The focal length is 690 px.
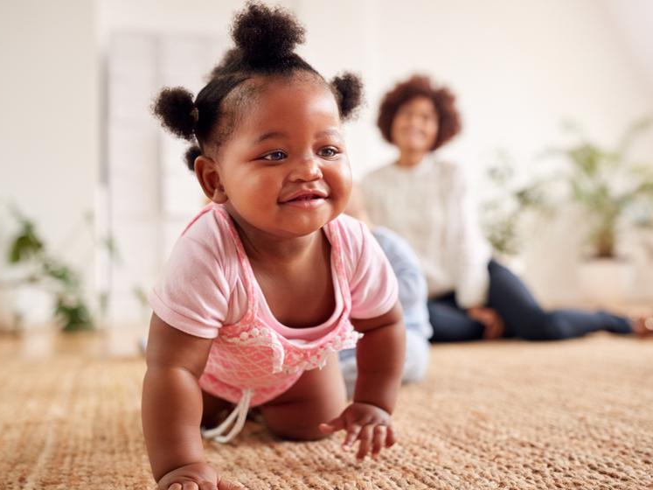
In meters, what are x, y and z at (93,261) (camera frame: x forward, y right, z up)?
(3.80, -1.29, -0.09)

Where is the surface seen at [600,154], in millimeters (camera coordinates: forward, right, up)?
(4325, 1697, 560)

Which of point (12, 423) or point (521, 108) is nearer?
point (12, 423)

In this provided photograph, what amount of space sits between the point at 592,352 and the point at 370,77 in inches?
109

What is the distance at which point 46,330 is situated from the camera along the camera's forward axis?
348 centimetres

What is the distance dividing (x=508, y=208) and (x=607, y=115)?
3.42 ft

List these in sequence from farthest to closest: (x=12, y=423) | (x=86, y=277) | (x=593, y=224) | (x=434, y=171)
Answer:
1. (x=593, y=224)
2. (x=86, y=277)
3. (x=434, y=171)
4. (x=12, y=423)

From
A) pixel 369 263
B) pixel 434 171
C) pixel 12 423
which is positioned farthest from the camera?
pixel 434 171

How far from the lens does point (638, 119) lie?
16.0 ft

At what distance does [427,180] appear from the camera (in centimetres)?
259

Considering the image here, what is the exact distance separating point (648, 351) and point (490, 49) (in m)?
3.16

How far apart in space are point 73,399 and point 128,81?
301cm

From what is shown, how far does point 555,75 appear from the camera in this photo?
15.8 feet

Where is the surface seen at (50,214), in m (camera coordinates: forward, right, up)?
(3.78, -1.52, 0.17)

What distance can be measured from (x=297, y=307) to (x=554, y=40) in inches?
176

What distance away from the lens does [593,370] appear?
170cm

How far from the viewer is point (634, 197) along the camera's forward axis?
4.27m

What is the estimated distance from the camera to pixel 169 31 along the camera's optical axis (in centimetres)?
416

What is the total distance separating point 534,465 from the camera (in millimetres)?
874

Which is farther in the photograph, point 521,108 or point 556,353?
point 521,108

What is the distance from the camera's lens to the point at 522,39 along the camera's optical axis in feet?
15.7

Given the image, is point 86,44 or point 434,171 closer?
point 434,171

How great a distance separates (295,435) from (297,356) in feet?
0.64
